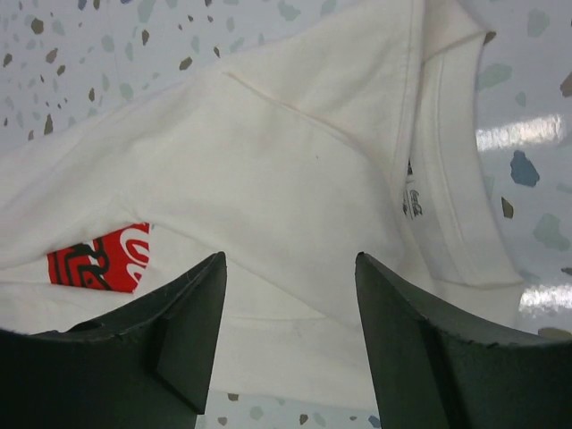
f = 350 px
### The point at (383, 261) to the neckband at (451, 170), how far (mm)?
approx. 71 mm

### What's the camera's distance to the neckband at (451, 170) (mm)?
approx. 212 mm

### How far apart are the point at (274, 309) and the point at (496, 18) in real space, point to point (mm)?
approx. 236 mm

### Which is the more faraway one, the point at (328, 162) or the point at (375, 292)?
the point at (328, 162)

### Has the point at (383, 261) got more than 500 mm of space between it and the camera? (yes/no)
no

